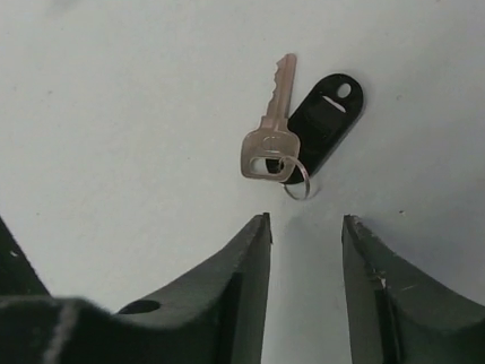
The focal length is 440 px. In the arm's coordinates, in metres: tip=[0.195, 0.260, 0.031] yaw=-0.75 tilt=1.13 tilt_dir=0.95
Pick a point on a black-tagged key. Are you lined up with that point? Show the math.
Black-tagged key: at (320, 113)
Where the gripper would land if lowered straight down: (320, 231)
Error right in the image: about 0.002 m
Error up in the image: about 0.045 m
Image right, in the arm's axes = (cos(yaw), sin(yaw)) = (cos(-0.75), sin(-0.75)) = (0.732, -0.682)
Image up, in the arm's axes = (-sin(yaw), cos(yaw)) = (0.682, 0.732)
Move = error right * image right + error up * image up = 0.002 * (0.732, -0.682) + 0.045 * (0.682, 0.732) = (0.032, 0.032) m
Target = tip + move = (0.195, 0.260) + (0.032, 0.032) = (0.227, 0.292) m
Length of the move = sqrt(0.032^2 + 0.032^2) = 0.045 m
Lined up (within 0.02 m)? 0.045 >= 0.02, so no
